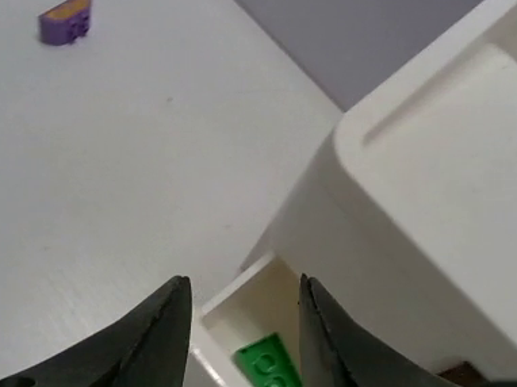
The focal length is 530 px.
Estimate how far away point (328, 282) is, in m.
0.301
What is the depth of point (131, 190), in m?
0.485
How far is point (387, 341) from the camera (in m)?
0.292
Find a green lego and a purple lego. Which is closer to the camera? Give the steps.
Green lego: at (264, 361), depth ≈ 35.3 cm
Purple lego: at (64, 23), depth ≈ 51.5 cm
Depths: 35.3 < 51.5
Closer: green lego
